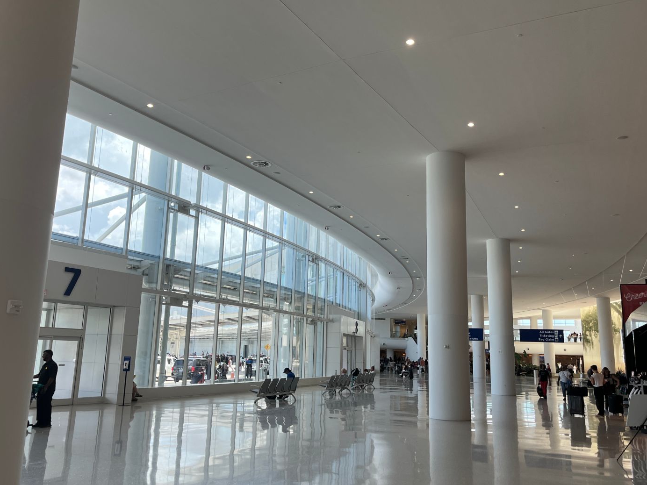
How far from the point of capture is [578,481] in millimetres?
6105

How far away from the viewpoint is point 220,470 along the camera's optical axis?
608cm

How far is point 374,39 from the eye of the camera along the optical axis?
784 centimetres

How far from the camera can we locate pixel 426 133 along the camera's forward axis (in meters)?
11.2

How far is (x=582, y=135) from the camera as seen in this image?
1114cm

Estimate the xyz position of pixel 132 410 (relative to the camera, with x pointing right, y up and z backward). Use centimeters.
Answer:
(-444, -391, -1206)

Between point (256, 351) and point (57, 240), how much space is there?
10.1 meters

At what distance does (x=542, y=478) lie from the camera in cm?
620

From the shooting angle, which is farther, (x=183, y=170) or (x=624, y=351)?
(x=624, y=351)

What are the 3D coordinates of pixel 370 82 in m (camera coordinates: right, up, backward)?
(0.82, 2.77, -9.08)

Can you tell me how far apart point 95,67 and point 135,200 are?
24.0ft

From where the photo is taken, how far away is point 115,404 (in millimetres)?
13192

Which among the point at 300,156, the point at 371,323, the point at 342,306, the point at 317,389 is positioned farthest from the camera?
the point at 371,323

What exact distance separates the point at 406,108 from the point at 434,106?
0.51 meters

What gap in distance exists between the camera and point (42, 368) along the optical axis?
9.58 m

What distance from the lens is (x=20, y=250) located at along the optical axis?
12.1 ft

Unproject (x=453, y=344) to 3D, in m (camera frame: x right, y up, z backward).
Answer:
(2.79, -2.19, -11.37)

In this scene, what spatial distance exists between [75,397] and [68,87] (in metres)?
10.9

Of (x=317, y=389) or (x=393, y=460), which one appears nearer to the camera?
(x=393, y=460)

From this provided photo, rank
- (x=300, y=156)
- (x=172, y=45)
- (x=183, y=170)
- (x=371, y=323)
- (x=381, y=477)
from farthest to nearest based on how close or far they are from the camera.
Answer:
(x=371, y=323) > (x=183, y=170) > (x=300, y=156) > (x=172, y=45) > (x=381, y=477)

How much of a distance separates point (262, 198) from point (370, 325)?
2902cm

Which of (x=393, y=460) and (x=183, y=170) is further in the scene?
(x=183, y=170)

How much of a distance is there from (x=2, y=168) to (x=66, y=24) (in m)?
1.38
